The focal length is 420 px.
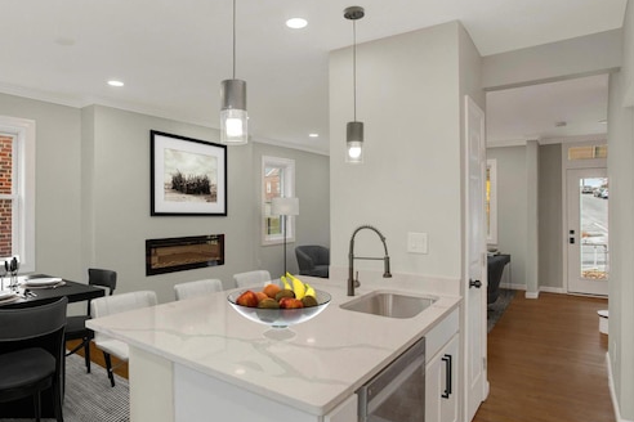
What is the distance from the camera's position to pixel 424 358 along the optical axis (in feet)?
6.08

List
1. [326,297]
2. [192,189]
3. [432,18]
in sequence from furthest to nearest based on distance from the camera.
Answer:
[192,189] → [432,18] → [326,297]

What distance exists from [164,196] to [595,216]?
6683 mm

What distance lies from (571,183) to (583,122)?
151cm

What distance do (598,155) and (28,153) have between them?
26.4 ft

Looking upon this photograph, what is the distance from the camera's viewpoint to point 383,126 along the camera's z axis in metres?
2.84

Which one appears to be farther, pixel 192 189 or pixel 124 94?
pixel 192 189

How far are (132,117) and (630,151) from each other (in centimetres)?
453

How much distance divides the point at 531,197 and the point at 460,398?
207 inches

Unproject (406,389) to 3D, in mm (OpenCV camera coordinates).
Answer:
(345, 698, 1645)

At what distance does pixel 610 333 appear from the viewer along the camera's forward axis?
3653 mm

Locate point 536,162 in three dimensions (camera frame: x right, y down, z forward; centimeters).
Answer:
(356, -78, 707)

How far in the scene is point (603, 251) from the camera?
701cm

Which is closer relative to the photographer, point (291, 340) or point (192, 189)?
point (291, 340)

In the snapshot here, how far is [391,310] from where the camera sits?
2.68 meters

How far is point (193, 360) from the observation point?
1381mm

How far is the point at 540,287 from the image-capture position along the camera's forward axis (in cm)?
746

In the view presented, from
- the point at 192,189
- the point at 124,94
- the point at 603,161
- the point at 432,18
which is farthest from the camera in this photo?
the point at 603,161

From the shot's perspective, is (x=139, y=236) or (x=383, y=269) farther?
(x=139, y=236)

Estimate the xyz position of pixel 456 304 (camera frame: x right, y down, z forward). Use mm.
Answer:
(777, 526, 2391)

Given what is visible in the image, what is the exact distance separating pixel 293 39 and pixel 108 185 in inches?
108

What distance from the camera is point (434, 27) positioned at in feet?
8.77

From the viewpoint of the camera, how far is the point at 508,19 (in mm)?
2654
